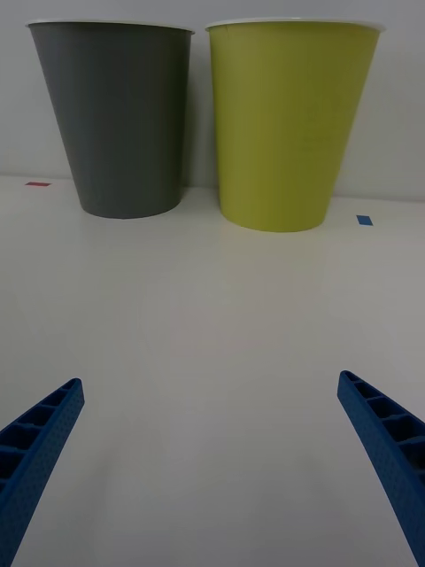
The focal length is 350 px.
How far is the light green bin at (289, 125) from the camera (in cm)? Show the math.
Real size ≈ 23.2 cm
Edge pixels: (294, 20), (294, 231)
Apparent size = 231 - 20 = 211 px
Distance from the camera = focal length · real size / apparent size = 350 · 23.2 / 211 = 38.5 cm
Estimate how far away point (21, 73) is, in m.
0.56
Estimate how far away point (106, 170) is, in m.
0.46
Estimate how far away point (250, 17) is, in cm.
48.0
